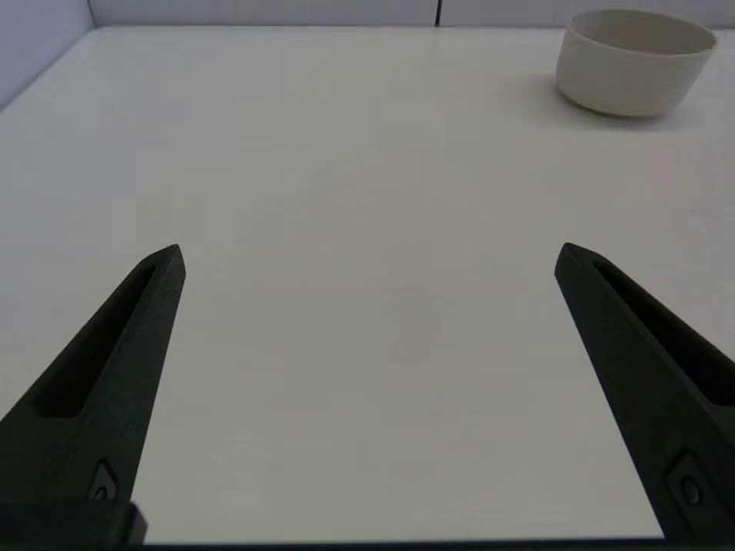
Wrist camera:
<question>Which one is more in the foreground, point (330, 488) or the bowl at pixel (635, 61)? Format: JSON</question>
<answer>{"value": "point (330, 488)"}</answer>
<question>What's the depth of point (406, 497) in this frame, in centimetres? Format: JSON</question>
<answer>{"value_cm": 18.5}</answer>
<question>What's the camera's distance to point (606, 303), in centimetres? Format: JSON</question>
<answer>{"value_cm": 10.0}</answer>
